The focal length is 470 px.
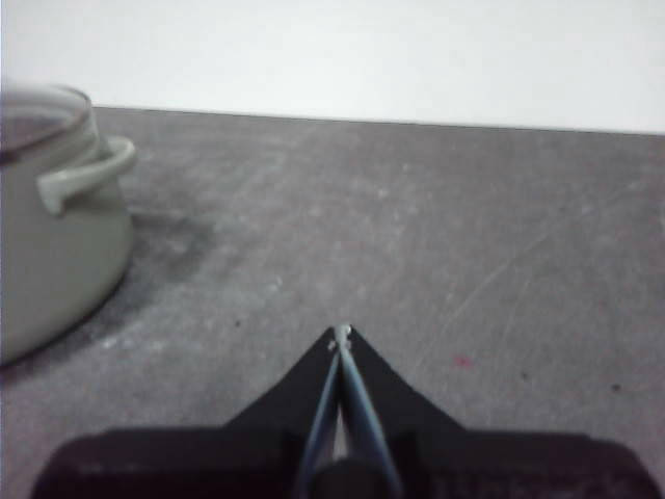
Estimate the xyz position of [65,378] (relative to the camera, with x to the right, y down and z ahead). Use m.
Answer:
(-0.175, 0.083, 0.300)

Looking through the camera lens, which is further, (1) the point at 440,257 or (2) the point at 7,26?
(2) the point at 7,26

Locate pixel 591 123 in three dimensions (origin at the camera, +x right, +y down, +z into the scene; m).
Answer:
(0.375, -0.187, 0.704)

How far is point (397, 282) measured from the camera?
1.254ft

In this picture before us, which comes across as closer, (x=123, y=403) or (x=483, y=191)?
(x=123, y=403)

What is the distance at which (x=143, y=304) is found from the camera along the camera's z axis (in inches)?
14.32

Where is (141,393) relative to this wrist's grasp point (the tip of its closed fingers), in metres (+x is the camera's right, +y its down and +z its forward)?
(-0.122, 0.063, 0.155)

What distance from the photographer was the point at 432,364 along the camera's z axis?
0.305 meters

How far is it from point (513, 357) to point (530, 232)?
0.175m

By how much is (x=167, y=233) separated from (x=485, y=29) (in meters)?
0.527

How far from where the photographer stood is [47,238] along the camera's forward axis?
0.926 ft

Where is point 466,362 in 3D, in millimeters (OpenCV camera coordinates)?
(81, 74, 305)

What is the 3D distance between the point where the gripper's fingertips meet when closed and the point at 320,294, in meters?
0.238

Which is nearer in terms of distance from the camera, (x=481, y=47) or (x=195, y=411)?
(x=195, y=411)

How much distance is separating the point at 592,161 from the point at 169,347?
0.542 m

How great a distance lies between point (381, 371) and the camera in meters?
0.101

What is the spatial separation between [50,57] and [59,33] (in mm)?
54

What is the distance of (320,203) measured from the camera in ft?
1.680

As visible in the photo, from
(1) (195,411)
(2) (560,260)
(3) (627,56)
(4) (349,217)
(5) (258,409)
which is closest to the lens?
(5) (258,409)

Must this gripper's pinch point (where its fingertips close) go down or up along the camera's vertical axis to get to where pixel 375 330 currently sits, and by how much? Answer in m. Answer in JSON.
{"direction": "down", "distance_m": 0.033}

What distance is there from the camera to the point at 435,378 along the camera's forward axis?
0.294 meters

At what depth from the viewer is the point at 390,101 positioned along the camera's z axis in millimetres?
760

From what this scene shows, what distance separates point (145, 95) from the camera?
2.791 ft

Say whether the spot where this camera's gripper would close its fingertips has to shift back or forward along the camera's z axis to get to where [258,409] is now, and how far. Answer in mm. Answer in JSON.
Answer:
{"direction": "back", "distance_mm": 49}

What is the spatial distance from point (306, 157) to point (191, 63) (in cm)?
33.1

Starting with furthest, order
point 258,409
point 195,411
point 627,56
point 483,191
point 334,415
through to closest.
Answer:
1. point 627,56
2. point 483,191
3. point 195,411
4. point 334,415
5. point 258,409

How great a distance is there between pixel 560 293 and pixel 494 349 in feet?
0.295
